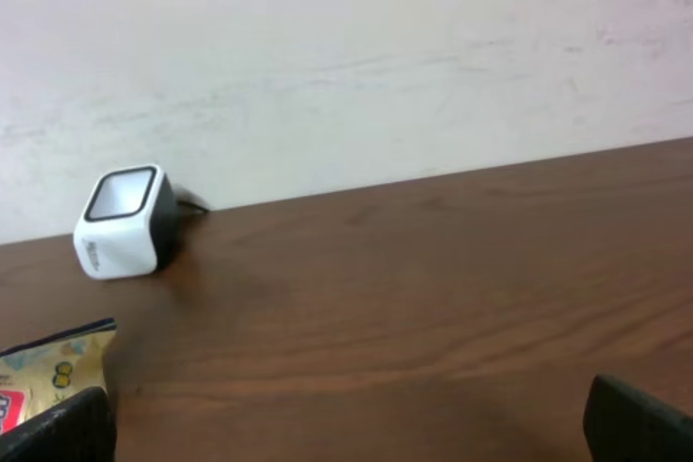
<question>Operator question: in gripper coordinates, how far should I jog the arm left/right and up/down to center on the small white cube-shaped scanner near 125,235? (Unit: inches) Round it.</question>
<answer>9 to the left, 4 down</answer>
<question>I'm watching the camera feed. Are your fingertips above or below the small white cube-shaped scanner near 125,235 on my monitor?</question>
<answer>below</answer>
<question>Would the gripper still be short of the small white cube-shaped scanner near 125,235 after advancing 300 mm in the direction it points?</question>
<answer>yes</answer>
